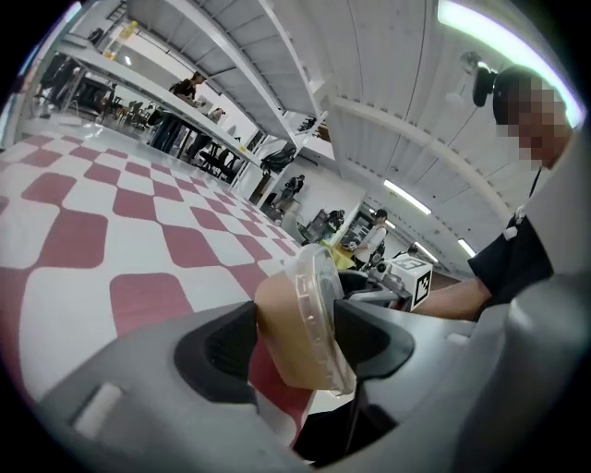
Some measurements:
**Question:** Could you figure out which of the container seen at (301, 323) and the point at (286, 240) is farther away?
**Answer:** That's the point at (286, 240).

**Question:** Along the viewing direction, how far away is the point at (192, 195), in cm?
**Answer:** 30.3 cm, roughly.

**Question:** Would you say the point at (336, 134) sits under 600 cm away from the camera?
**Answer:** yes

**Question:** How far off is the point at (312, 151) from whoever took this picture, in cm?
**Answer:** It's about 452.6 cm away.

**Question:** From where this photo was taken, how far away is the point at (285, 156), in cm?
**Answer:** Around 135.8 cm.

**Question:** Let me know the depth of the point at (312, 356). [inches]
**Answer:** The point at (312, 356) sits about 3.0 in away.

